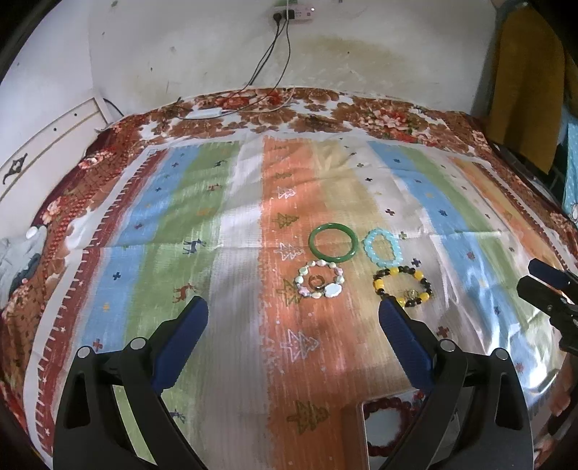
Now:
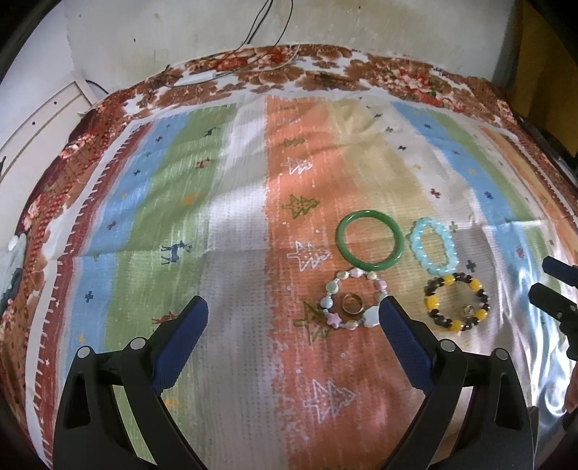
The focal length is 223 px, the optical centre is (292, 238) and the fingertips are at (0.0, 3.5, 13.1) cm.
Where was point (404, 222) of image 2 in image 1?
[361, 232]
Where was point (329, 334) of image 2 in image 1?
[300, 300]
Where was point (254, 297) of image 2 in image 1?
[250, 274]
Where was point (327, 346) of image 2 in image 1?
[298, 308]
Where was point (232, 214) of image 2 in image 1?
[236, 223]
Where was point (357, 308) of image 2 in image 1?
[321, 284]
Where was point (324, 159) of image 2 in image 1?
[304, 189]
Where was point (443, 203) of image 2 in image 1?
[395, 218]
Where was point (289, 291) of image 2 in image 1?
[273, 272]
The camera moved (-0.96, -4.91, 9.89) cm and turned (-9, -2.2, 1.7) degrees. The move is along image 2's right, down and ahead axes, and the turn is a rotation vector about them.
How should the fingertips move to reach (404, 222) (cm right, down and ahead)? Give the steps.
Match in image 1: (361, 232)
Lens distortion: too large to triangulate
Depth ~ 23.7 cm
Right of the camera ~ 13.1 cm
Down from the camera ~ -1.9 cm
From the fingertips = (right, down, depth) - fingertips = (13.1, -1.9, 23.7) - (0.0, 3.5, 13.1) = (13.1, -5.4, 10.6) cm
Between the fingers? no
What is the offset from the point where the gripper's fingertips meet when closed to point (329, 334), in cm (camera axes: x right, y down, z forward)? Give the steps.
Match in image 1: (300, 300)
Lens distortion: too large to triangulate
Depth ~ 17.5 cm
Right of the camera ~ 3.1 cm
Down from the camera ~ 8.2 cm
From the fingertips = (right, down, depth) - fingertips = (3.1, 8.2, 17.5) - (0.0, 3.5, 13.1) = (3.1, 4.7, 4.4) cm
Between the fingers? no
